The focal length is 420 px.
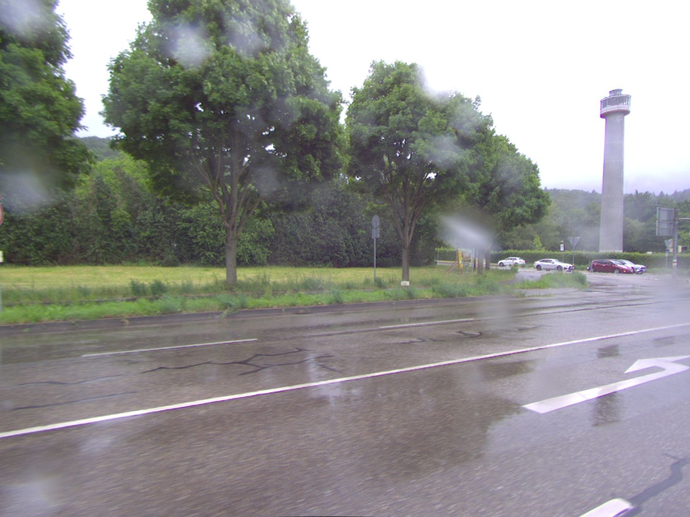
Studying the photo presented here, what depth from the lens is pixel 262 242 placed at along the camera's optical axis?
4740 centimetres

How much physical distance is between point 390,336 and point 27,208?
141ft

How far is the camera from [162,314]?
10289mm

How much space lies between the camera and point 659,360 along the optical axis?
6.57 metres

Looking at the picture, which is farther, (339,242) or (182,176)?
(339,242)

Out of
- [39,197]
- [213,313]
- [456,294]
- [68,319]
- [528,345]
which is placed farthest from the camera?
[39,197]

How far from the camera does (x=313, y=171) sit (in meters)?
15.3

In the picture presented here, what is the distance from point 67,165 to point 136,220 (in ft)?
107

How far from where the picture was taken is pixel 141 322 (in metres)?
10.0

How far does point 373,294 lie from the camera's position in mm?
14114

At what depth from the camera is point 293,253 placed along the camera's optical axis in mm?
48720

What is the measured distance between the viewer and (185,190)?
61.2 feet

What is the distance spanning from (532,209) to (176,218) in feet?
111

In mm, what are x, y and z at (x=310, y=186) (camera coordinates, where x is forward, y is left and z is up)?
(19590, 1606, 3199)

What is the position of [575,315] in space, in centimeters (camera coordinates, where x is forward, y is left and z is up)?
(1144, -606, -144)

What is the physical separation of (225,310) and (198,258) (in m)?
35.0

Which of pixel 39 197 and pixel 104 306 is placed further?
pixel 39 197

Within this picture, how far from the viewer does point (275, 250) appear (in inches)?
1888

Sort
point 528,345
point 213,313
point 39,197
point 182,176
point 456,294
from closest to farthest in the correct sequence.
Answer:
point 528,345 < point 213,313 < point 456,294 < point 182,176 < point 39,197

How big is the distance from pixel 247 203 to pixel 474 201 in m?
15.2

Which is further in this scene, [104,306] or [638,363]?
[104,306]

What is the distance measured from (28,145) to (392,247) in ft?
155

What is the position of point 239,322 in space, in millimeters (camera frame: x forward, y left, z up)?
(11472, 2899, -1696)
